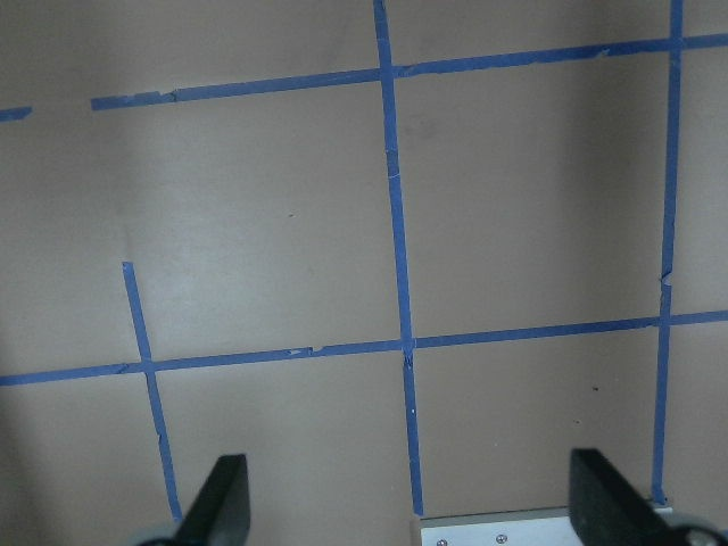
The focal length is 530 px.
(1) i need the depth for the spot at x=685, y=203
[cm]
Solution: 45.9
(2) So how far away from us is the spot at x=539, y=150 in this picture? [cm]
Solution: 44.9
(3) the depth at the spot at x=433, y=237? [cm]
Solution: 46.7
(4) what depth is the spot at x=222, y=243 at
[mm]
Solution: 469
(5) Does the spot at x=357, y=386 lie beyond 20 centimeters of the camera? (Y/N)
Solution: Y
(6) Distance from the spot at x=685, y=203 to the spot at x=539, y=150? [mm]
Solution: 139
